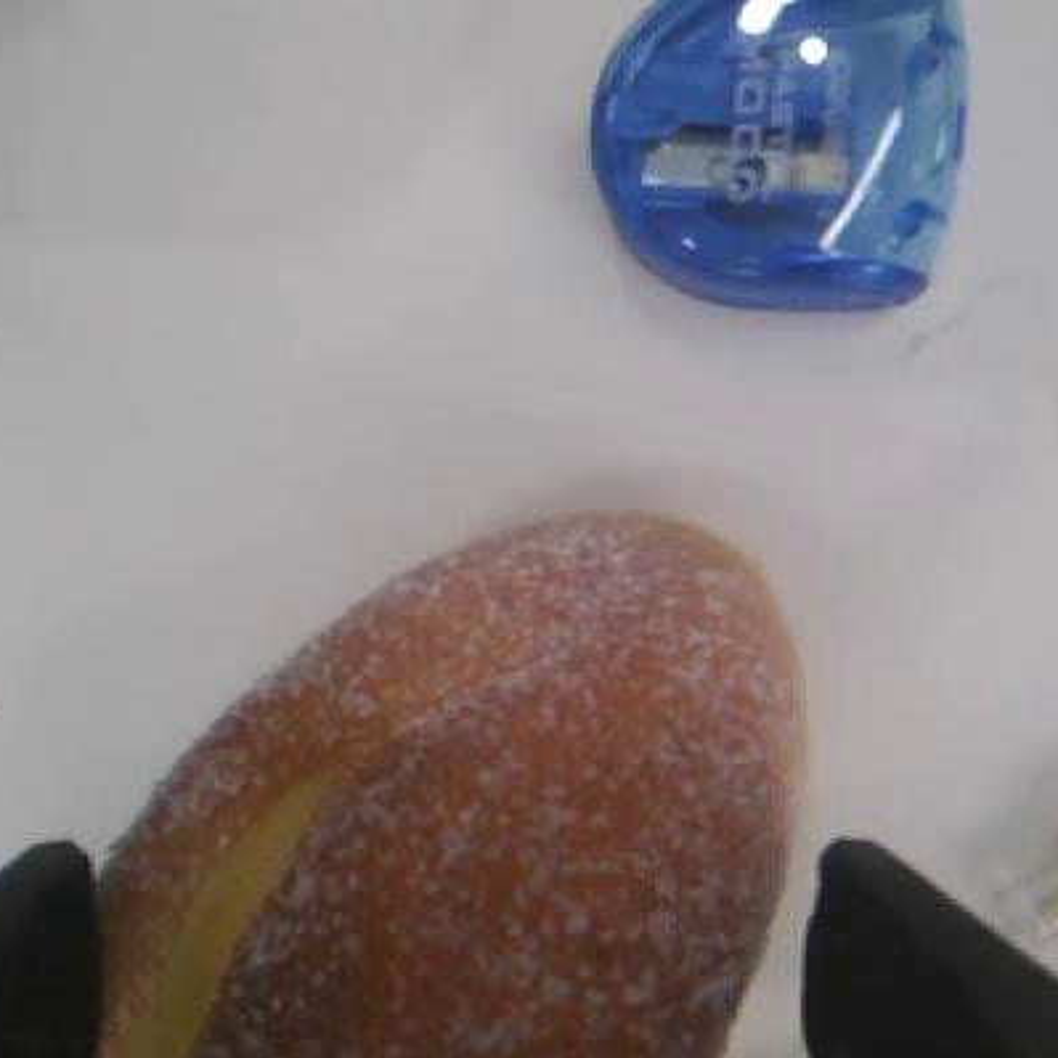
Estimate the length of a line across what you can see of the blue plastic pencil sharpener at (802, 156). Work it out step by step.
Real span ≈ 3.9 cm
Edges: (592, 156), (963, 156)
Apparent span = 963 - 592 = 371 px
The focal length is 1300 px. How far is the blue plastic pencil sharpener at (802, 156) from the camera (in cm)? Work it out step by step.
Depth = focal length · real span / apparent span = 1300 · 3.9 / 371 = 13.7 cm
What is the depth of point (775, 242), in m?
0.14
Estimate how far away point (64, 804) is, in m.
0.18
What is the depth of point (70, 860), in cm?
11.3
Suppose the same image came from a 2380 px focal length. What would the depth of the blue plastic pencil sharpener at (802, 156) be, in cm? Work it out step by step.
Depth = focal length · real span / apparent span = 2380 · 3.9 / 371 = 25.0 cm
